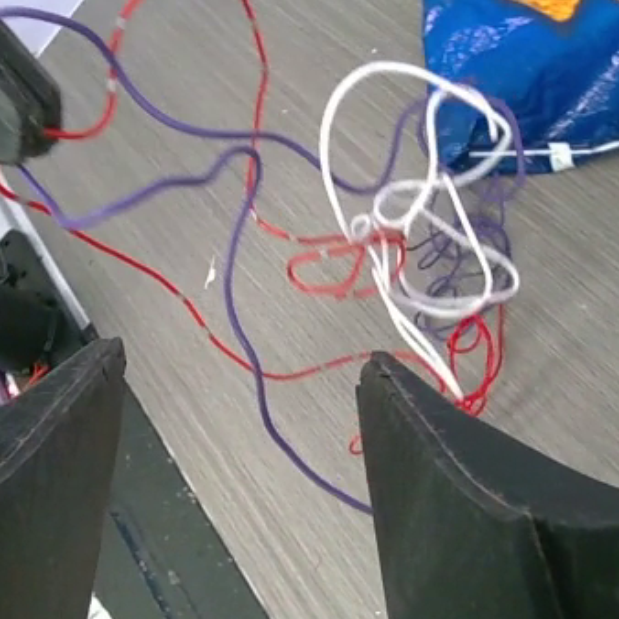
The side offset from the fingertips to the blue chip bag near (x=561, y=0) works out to 17.0 cm right.
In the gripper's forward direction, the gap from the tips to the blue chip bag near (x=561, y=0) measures 28.3 cm.
